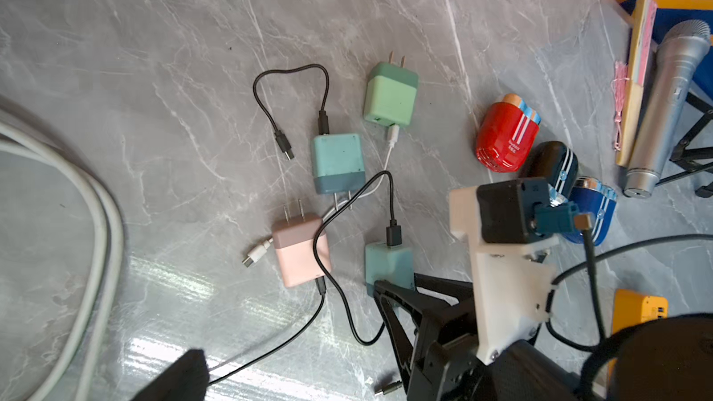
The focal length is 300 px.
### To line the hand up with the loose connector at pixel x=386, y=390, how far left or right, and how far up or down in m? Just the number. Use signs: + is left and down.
[-0.031, 0.195]

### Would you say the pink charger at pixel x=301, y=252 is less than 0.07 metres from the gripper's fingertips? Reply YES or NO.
NO

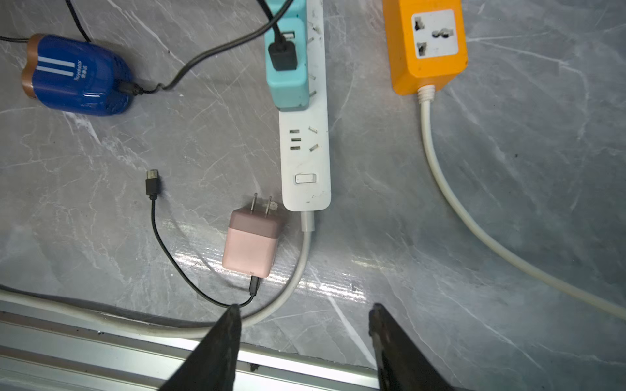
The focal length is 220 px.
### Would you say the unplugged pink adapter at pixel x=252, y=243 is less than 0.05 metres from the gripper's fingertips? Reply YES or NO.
NO

